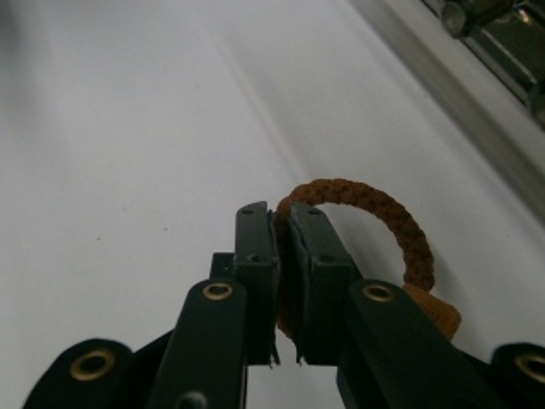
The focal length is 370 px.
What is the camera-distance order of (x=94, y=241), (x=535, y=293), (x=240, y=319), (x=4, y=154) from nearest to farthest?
(x=240, y=319) → (x=535, y=293) → (x=94, y=241) → (x=4, y=154)

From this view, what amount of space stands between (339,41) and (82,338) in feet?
0.58

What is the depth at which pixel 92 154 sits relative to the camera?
17.3 cm

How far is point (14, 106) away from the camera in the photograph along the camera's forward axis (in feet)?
0.62

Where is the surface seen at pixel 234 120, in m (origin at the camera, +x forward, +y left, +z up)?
(0.173, 0.018, 0.039)

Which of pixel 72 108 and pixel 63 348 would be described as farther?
pixel 72 108

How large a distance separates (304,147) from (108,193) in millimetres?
91

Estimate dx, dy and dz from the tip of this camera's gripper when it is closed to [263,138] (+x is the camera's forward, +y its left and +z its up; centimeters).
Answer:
(5.5, 0.3, 3.6)

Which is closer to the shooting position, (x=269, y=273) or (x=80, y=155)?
(x=269, y=273)

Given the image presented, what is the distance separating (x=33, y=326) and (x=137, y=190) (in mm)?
71

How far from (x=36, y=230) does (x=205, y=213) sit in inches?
3.15

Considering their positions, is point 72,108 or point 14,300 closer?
point 14,300

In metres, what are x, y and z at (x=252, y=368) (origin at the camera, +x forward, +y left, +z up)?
(0.132, 0.007, -0.059)

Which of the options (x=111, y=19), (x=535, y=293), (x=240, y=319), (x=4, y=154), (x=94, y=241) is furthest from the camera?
(x=111, y=19)

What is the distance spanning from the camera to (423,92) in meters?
0.17

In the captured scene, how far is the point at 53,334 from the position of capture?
143 mm

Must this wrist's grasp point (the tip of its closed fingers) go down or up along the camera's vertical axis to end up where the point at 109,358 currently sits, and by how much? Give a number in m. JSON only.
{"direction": "down", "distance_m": 0.017}

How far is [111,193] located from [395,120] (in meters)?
0.13

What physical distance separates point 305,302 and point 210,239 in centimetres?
8.5

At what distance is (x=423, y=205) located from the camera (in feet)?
0.49

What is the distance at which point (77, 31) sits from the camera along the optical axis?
0.673 ft

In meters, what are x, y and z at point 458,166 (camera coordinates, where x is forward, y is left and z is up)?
(0.155, -0.074, 0.015)

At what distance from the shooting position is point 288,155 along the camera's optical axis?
16.3 cm

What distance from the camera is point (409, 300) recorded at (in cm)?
6.7

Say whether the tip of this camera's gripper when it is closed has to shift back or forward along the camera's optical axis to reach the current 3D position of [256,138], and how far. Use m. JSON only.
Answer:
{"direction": "forward", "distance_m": 0.055}

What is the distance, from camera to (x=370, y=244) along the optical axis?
0.15 m

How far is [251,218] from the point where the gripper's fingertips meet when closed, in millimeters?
19
